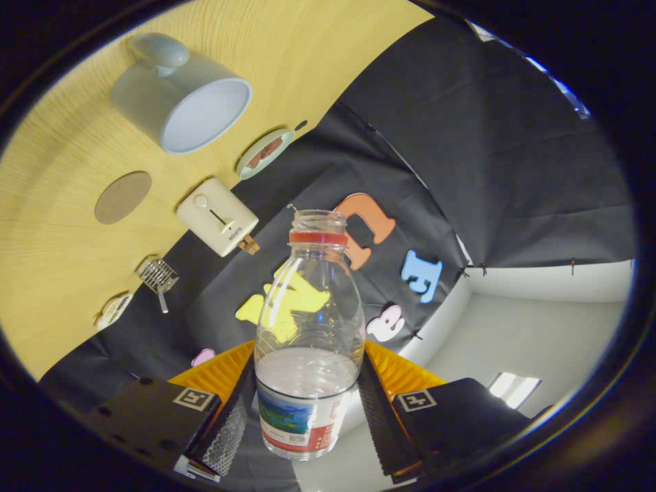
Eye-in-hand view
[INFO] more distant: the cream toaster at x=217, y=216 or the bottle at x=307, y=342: The cream toaster
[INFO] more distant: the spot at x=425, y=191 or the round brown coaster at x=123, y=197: The spot at x=425, y=191
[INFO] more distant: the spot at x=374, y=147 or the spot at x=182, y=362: The spot at x=374, y=147
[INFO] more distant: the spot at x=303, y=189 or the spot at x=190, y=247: The spot at x=303, y=189
